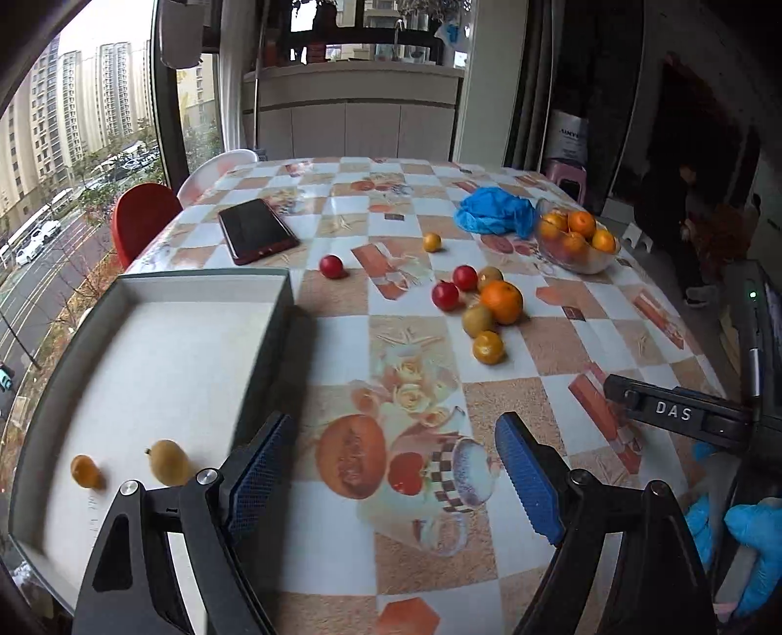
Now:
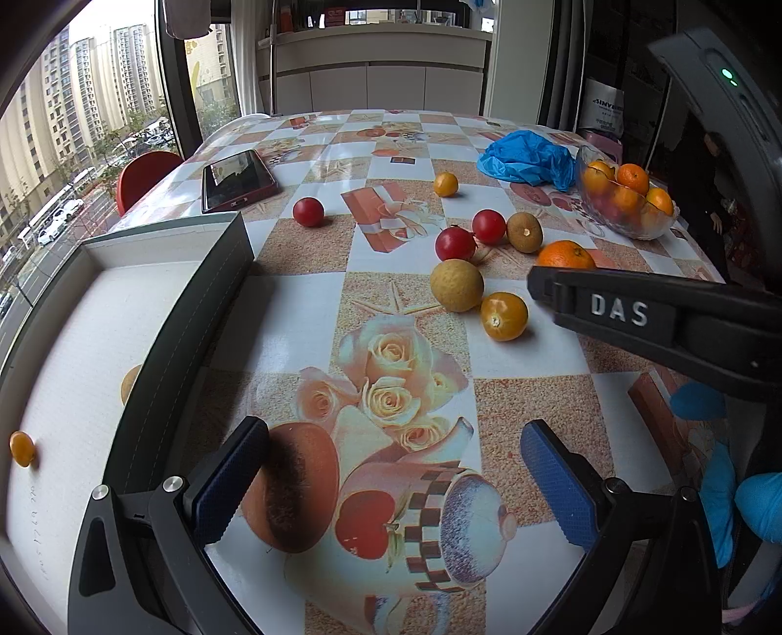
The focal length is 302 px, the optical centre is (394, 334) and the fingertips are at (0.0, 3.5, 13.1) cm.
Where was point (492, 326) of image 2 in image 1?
[481, 354]
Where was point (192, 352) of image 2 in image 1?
[264, 374]
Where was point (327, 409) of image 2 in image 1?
[372, 405]
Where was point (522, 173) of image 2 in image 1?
[490, 226]
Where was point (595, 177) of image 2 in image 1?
[548, 228]
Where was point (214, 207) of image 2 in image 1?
[243, 255]
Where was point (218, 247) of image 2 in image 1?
[280, 298]
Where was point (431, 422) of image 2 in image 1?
[438, 409]
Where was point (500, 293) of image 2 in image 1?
[479, 328]
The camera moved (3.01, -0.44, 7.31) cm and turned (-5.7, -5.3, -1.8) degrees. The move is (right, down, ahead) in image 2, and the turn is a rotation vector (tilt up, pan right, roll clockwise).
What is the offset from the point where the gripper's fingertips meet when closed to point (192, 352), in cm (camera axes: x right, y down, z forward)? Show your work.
Same point in image 1: (264, 374)
Lens distortion: too large to triangulate
Depth ≈ 12.6 cm
Right of the camera ≈ -10.1 cm
Down from the camera ≈ 0.9 cm
Offset = (right, down, depth) − fingertips = (-10.1, 0.9, 12.6) − (0.0, 3.5, 13.1) = (-10.1, -2.6, -0.5) cm
Would closing now pinch that exact spot? no
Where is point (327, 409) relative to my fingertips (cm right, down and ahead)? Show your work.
Same point in image 1: (372, 405)
Lens distortion: small
Corrected for the turn = (372, 405) rotated by (5.7, 5.3, 1.8) degrees = (398, 373)
Parallax in x = 398 − 327 = 71 px
Pixels from centre = 398 − 394 = 4 px
Depth = (focal length × move right − pixels from centre × move ahead) / parallax = (302 × 3.01 − 4 × 7.31) / 71 = (909.02 − 29.24) / 71 = 879.78 / 71 = 12.4 cm
Right of the camera ≈ -2.9 cm
Down from the camera ≈ 3.2 cm
Offset = (right, down, depth) − fingertips = (-2.9, 3.2, 12.4) − (0.0, 3.5, 13.1) = (-2.9, -0.3, -0.7) cm
Would closing now pinch that exact spot? maybe
